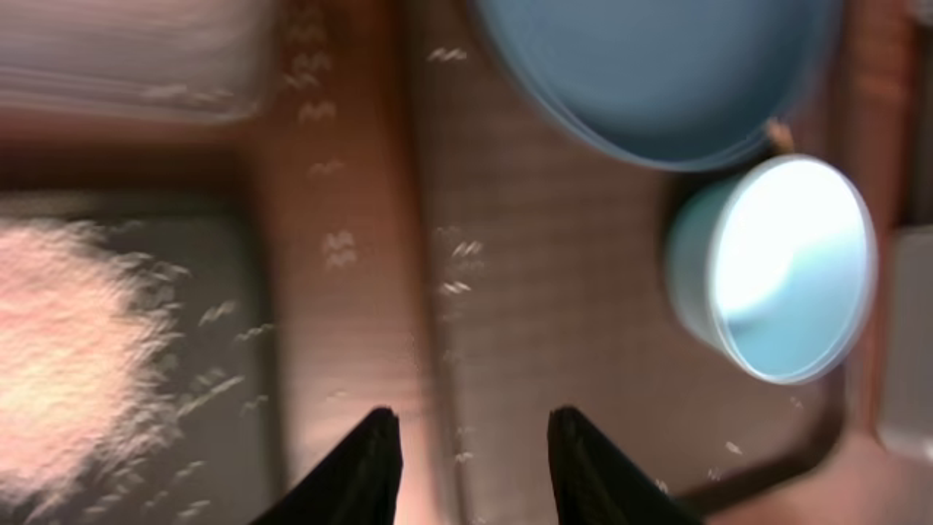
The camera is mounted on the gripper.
**Say whether the brown tray seen at <559, 333> is less than 30 cm from the pincer tips.
A. No B. Yes**
B

